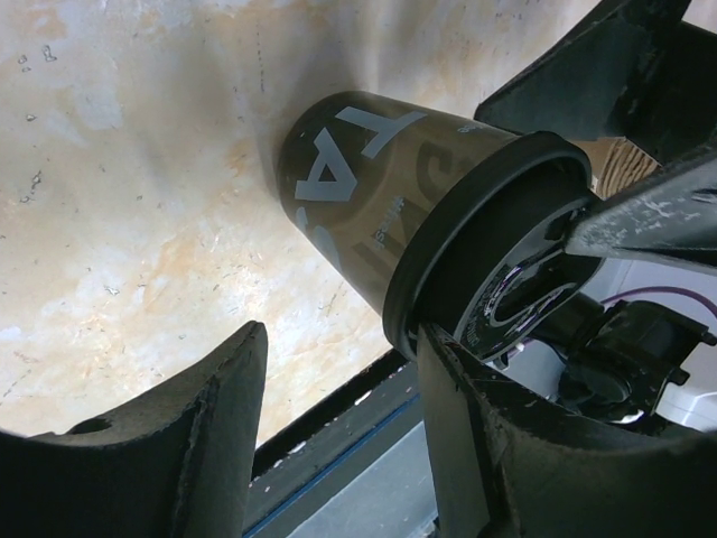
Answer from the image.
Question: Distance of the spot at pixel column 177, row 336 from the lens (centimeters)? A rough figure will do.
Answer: 22

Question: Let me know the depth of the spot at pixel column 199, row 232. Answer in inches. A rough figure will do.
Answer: 8

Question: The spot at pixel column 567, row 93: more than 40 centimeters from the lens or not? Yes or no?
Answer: No.

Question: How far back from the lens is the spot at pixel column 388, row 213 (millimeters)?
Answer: 151

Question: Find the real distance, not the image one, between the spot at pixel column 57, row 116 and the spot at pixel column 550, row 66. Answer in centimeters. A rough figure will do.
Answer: 18

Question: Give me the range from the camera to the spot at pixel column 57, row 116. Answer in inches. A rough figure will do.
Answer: 6

